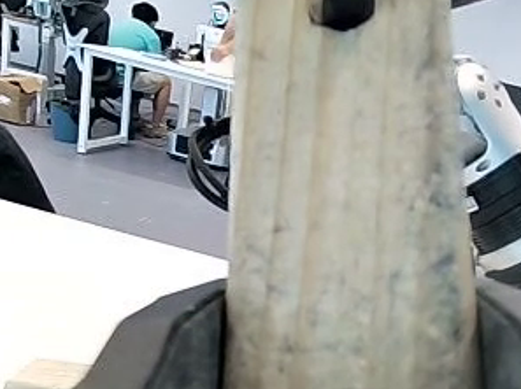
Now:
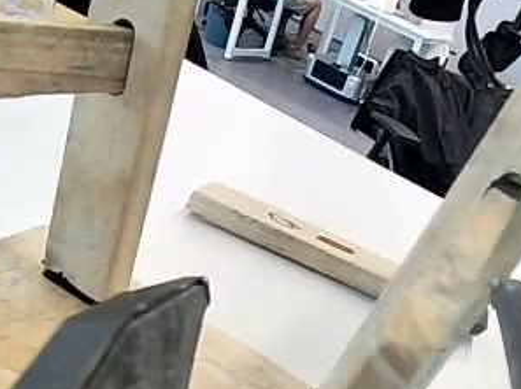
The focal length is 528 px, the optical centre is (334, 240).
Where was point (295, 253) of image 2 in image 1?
out of view
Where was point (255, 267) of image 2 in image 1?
out of view
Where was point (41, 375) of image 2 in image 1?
on the gripper
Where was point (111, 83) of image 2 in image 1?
out of view
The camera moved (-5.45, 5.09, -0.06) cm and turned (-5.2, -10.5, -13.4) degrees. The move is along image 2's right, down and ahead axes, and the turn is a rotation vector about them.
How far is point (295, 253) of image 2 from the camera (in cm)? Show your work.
In image 1: out of view, so can't triangulate
Estimated depth ≈ 38.2 cm
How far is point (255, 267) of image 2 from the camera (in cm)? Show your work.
In image 1: out of view, so can't triangulate
Estimated depth ≈ 36.7 cm
